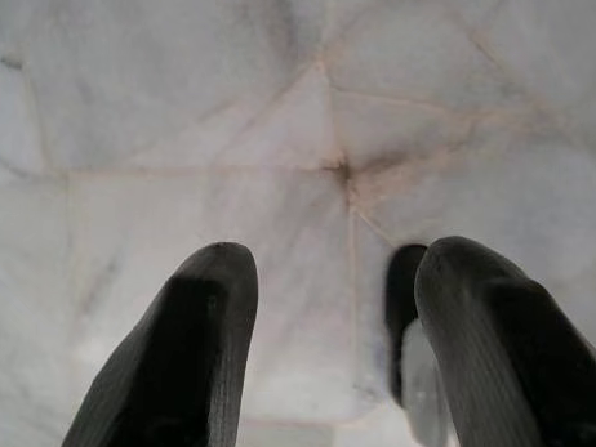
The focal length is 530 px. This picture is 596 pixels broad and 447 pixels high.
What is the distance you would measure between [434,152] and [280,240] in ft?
0.705

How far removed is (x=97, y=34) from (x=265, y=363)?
0.476m

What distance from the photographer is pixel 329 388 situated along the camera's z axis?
0.659m

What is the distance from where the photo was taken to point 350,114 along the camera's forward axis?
643mm

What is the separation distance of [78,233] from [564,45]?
64.5cm

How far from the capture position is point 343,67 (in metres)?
0.642

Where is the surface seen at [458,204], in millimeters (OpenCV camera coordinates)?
(192, -22, 630)

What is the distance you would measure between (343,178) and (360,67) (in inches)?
5.35

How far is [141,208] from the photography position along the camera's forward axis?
2.229ft

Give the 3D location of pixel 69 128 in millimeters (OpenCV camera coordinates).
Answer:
(-299, -124, 691)

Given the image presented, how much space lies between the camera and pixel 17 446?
722 mm

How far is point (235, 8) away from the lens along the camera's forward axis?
2.156ft

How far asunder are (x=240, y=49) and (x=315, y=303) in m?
0.330

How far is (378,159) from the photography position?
0.640 meters

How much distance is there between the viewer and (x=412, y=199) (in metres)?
0.637

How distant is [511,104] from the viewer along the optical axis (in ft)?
2.036

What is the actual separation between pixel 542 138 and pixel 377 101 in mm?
199

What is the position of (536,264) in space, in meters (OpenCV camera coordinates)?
(0.283, 0.050, 0.623)
